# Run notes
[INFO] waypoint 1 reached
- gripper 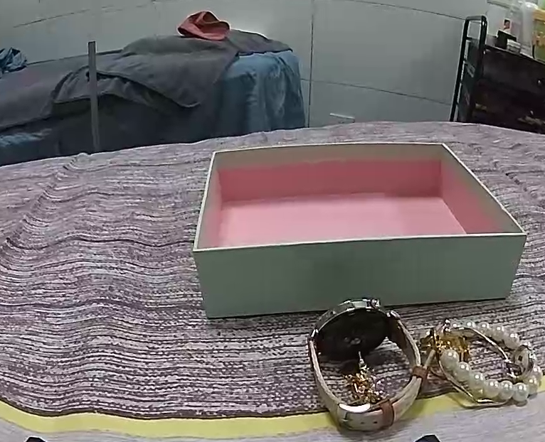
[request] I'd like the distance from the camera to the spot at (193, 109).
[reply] 34.9 inches.
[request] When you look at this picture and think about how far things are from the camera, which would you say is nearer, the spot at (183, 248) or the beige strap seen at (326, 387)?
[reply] The beige strap seen at (326, 387).
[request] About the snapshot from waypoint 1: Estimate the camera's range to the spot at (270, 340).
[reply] 9.3 inches.
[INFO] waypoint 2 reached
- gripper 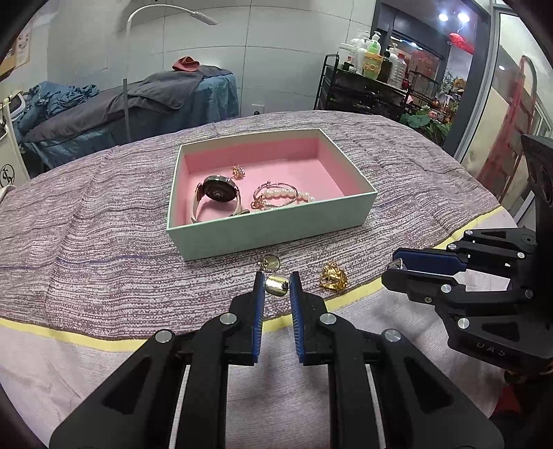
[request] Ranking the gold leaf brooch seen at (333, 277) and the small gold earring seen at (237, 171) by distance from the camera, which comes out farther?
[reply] The small gold earring.
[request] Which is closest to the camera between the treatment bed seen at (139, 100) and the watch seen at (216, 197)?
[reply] The watch.
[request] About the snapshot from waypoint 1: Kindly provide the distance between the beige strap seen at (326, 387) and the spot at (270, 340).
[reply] 2.2 inches.
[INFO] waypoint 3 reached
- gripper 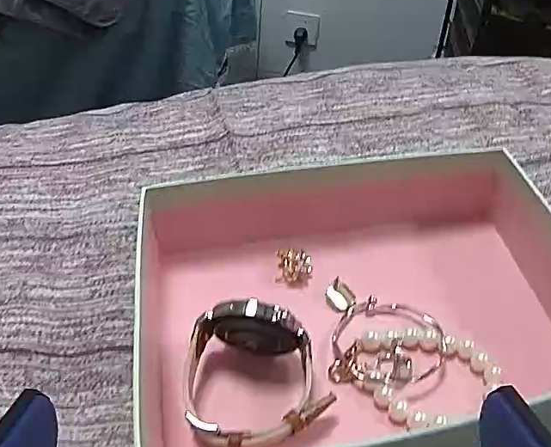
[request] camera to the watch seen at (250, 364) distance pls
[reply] 9.1 inches.
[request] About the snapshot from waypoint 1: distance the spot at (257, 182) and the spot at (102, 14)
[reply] 60.8 inches.
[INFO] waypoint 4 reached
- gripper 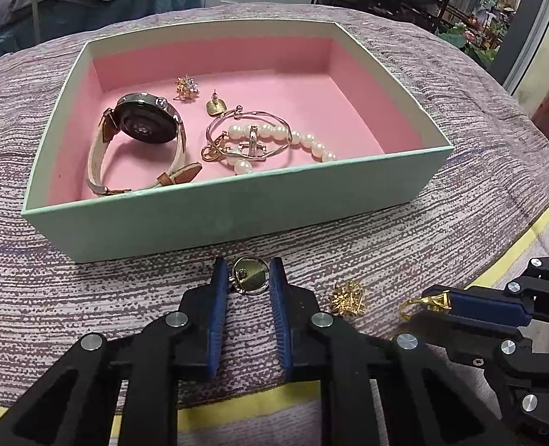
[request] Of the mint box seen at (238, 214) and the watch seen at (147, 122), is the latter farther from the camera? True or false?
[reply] True.
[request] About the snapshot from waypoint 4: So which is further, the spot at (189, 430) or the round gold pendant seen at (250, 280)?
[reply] The round gold pendant seen at (250, 280).
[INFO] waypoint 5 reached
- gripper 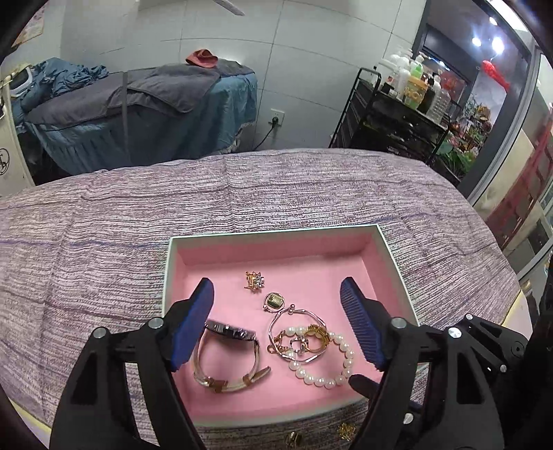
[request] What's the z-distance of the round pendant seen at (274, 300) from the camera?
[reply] 7.3 inches.
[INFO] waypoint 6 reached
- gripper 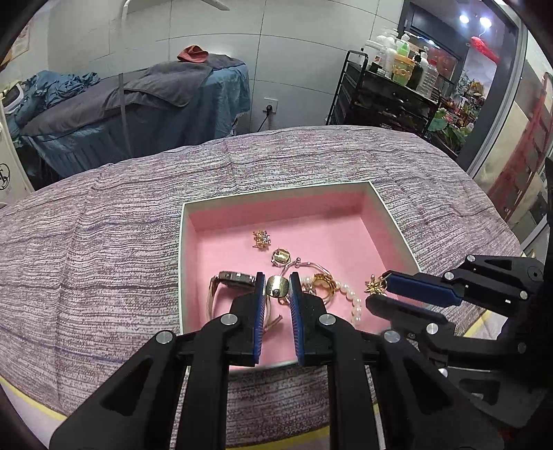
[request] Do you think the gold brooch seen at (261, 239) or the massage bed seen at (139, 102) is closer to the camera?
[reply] The gold brooch.
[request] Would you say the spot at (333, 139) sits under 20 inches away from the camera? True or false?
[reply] True.
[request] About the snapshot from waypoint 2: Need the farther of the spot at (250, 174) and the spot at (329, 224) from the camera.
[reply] The spot at (250, 174).
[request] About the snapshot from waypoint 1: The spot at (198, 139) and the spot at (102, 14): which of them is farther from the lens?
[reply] The spot at (102, 14).
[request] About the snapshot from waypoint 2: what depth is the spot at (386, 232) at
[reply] 8.6 inches.
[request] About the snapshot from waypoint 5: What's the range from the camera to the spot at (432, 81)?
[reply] 20.6 inches.
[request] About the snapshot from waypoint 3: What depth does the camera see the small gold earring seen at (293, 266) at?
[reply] 10.4 inches.
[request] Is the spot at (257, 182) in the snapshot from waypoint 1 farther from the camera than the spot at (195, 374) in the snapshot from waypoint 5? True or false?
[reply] True.
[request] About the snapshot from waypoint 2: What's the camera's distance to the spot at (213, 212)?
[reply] 9.2 inches.
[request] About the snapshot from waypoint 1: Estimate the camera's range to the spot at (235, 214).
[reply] 14.1 inches.
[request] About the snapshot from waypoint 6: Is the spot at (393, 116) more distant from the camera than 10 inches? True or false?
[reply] True.
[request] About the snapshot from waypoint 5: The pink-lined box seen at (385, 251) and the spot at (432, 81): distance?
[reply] 33.6 inches.
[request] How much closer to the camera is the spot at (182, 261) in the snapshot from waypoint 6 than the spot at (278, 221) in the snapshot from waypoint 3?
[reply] 4.9 inches.
